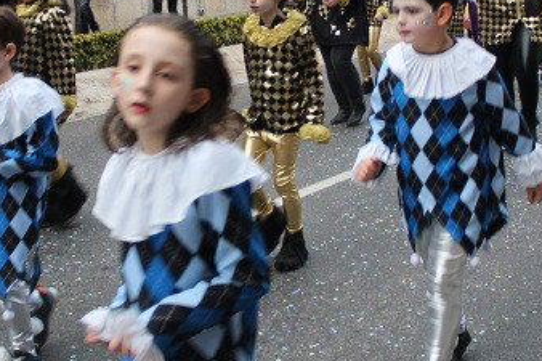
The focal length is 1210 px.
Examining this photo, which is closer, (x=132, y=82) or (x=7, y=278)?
(x=132, y=82)

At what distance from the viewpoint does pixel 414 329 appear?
5.19 m

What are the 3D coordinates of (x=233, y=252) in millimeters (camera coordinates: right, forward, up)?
(-91, 2954, -174)

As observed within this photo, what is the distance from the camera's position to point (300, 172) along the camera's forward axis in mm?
8591

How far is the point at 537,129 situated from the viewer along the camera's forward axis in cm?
1003

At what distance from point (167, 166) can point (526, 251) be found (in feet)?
12.5

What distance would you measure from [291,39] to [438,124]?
6.48 ft

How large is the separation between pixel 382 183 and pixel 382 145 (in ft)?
12.8

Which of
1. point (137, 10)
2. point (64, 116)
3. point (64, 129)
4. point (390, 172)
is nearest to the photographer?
point (64, 116)

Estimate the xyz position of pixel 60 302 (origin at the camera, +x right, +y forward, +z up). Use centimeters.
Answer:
(-99, 574, -57)

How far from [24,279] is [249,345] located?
73.8 inches

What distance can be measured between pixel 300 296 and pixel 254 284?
2.78m

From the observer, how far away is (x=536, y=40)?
876 cm

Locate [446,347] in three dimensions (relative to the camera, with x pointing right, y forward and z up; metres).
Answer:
(0.60, 4.16, -0.57)

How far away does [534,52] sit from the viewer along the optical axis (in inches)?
347

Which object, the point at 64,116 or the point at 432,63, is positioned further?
the point at 64,116

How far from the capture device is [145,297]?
300 cm

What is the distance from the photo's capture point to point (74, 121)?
11.3 meters

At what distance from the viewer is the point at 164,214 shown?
2.94 metres

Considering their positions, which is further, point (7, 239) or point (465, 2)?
point (465, 2)

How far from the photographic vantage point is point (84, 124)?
36.6ft

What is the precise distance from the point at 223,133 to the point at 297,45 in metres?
3.12

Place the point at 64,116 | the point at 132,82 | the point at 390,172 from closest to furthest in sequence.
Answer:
the point at 132,82 < the point at 64,116 < the point at 390,172
